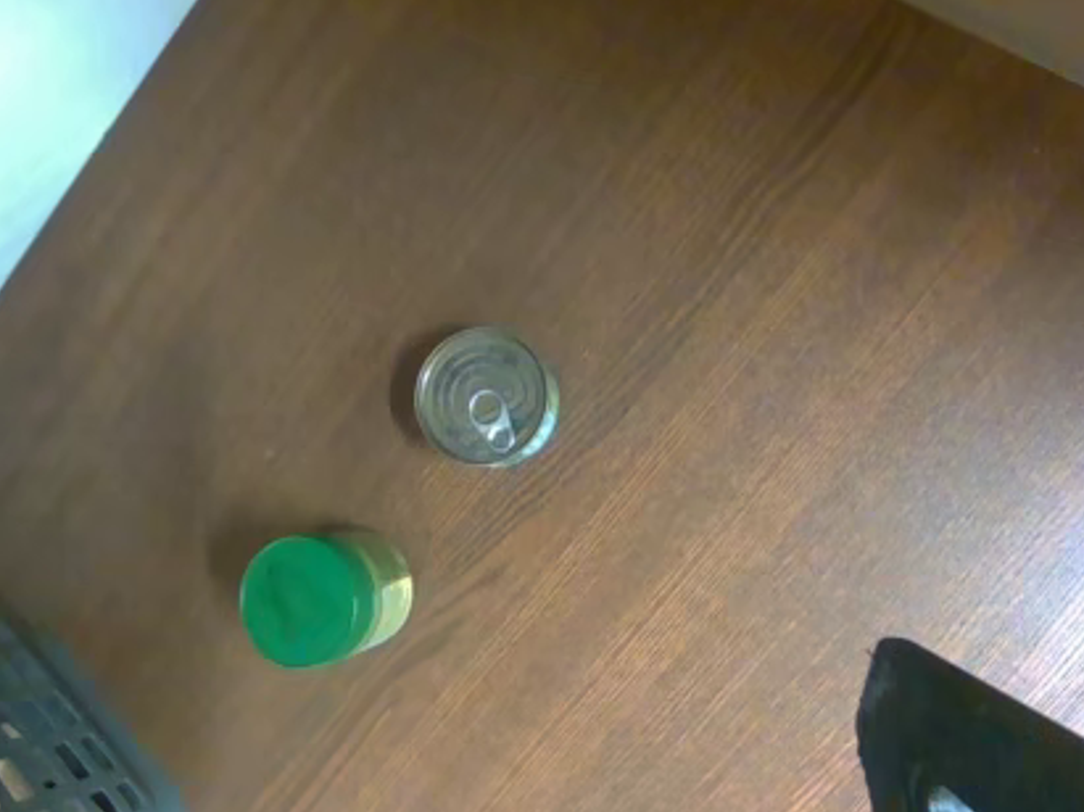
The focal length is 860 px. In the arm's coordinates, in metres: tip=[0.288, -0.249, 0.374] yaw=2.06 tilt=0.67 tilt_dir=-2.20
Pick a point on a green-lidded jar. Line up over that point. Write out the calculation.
Green-lidded jar: at (331, 586)
Where the gripper would land: (663, 551)
Offset right in the picture ≈ -0.153 m
Offset up in the picture ≈ -0.017 m
Picture right, in the arm's axes = (cos(yaw), sin(yaw)) = (cos(2.06), sin(2.06)) = (-0.470, 0.883)
Picture up, in the arm's axes = (-sin(yaw), cos(yaw)) = (-0.883, -0.470)
Move = offset right × picture right + offset up × picture up = -0.153 × (-0.470, 0.883) + (-0.017) × (-0.883, -0.470) = (0.087, -0.127) m
New position = tip + move = (0.288, -0.249) + (0.087, -0.127) = (0.375, -0.376) m
Distance to move = √(0.087² + (-0.127)²) = 0.154 m
Lined up before the move (within 0.02 m)? 0.154 ≥ 0.02, so no
